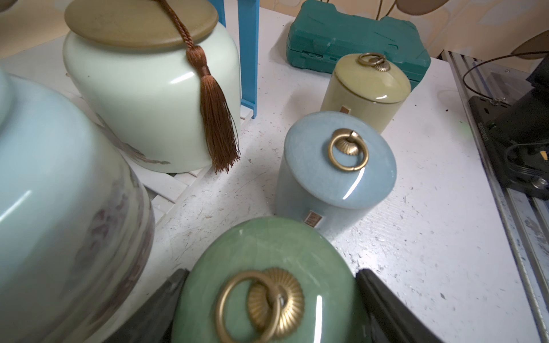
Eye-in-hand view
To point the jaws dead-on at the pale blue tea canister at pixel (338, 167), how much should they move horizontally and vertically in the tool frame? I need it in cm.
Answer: right by 3.9; up by 3.7
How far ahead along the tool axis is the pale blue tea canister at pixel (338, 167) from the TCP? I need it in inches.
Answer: 1.6
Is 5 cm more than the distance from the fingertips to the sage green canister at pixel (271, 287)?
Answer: yes
